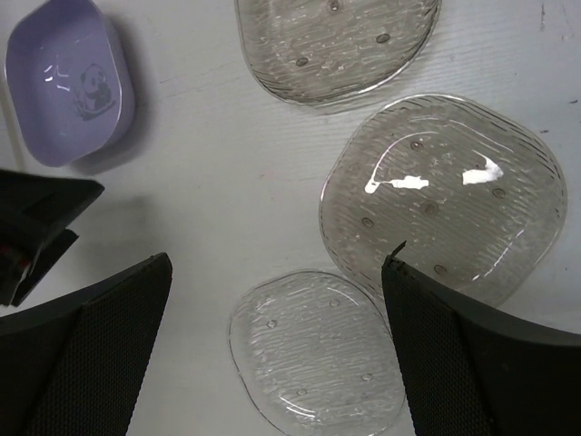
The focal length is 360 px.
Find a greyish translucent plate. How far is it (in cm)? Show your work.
Location: (440, 174)
Endpoints: (343, 152), (537, 262)
Size in the image = √((537 − 343)² + (262 − 152)²) = 223 px
Real size ≈ 15.2 cm
Distance from the camera = focal length × real size / size in the image = 360 × 15.2 / 223 = 24.5 cm
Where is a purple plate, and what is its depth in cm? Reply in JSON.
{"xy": [67, 74], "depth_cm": 36.5}
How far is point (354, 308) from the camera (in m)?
0.285
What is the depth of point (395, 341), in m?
0.130
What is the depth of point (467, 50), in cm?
23.3
